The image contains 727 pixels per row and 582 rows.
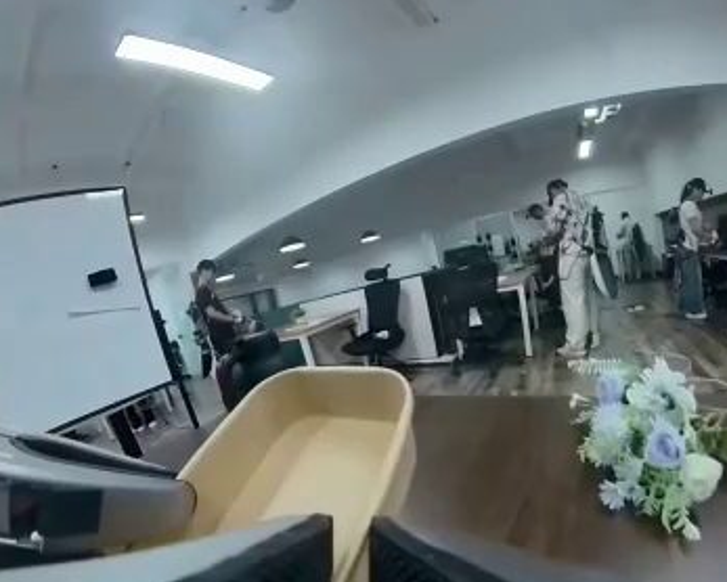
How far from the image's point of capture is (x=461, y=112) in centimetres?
270.5

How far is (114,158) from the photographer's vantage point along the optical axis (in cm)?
358.6

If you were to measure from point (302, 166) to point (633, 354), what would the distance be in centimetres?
385.3

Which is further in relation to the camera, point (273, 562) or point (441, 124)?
point (441, 124)

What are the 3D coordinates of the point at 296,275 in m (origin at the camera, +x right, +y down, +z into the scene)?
(-1.320, -0.331, 6.245)

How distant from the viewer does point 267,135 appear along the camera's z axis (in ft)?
12.65

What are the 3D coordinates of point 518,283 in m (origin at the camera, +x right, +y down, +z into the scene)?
(1.452, -0.108, 2.850)

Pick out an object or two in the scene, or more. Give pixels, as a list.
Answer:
- large whiteboard [26, 319]

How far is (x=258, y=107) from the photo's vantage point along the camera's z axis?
3.77m

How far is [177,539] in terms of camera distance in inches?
4.61

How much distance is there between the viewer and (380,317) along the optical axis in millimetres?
3212

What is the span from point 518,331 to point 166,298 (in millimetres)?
5676

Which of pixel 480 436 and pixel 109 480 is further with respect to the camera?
pixel 480 436

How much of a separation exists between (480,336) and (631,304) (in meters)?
3.00

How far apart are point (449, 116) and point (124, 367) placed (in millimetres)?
3067

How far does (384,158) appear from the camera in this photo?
124.41 inches

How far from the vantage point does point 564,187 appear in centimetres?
272.1

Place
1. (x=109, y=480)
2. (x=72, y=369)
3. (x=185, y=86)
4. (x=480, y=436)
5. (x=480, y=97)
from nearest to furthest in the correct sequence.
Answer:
(x=109, y=480) < (x=480, y=436) < (x=72, y=369) < (x=480, y=97) < (x=185, y=86)
